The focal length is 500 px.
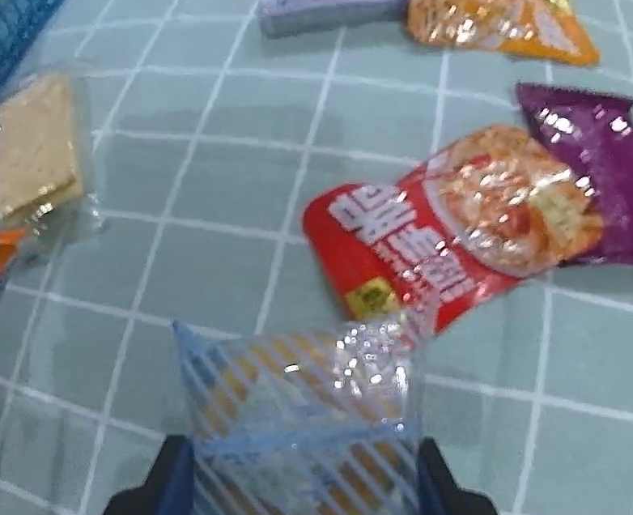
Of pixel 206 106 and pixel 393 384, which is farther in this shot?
pixel 206 106

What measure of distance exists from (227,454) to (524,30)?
0.20 metres

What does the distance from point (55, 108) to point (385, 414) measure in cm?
18.5

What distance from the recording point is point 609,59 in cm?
19.1

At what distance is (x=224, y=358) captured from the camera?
0.12 meters

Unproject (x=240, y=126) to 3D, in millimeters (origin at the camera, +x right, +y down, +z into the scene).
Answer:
(-29, -51, 189)

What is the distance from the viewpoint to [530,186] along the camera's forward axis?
0.15 metres

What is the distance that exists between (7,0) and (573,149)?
0.28m

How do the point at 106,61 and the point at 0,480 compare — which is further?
the point at 106,61

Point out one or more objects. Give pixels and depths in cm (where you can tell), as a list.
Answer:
- red noodle-snack bag (451, 231): 15.2 cm
- blue-striped clear snack bag (297, 442)
- purple bag (605, 175): 16.0 cm
- orange bag (500, 13): 19.0 cm

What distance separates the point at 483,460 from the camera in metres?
0.14

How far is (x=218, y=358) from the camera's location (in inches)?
4.66

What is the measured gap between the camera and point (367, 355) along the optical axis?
4.34 inches

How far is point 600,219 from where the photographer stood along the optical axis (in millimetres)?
151

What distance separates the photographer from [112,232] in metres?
0.18

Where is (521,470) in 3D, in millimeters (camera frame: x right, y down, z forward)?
(63, 62, 132)

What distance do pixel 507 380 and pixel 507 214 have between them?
0.171ft

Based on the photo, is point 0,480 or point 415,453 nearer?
point 415,453
